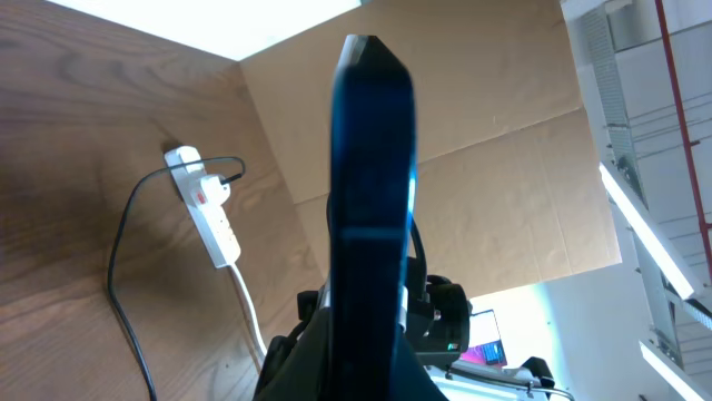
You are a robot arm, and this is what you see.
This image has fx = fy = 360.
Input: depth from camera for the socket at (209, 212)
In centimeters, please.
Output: 59
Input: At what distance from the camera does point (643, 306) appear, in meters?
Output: 3.35
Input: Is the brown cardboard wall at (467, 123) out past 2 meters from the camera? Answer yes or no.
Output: No
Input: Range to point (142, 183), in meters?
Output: 0.51
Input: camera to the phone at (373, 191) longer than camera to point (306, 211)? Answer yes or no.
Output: No
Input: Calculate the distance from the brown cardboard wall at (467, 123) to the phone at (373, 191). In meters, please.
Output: 0.89
